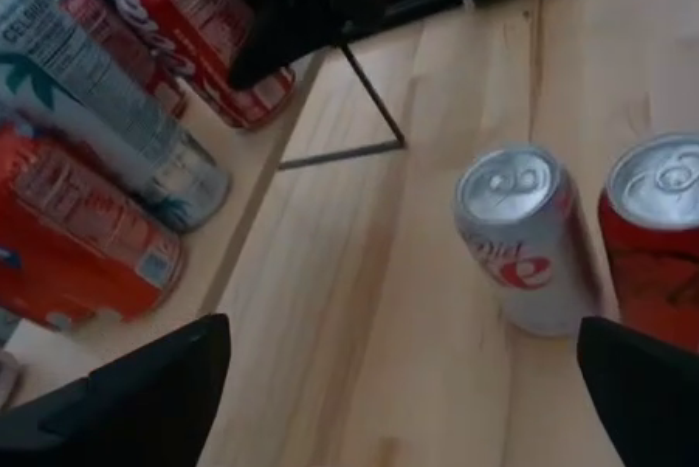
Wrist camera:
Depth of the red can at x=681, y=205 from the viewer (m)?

~0.210 metres

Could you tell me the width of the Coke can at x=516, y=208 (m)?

~0.062 metres

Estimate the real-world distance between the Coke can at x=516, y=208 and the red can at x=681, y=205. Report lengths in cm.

~7.0 centimetres

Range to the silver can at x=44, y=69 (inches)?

~9.4 inches

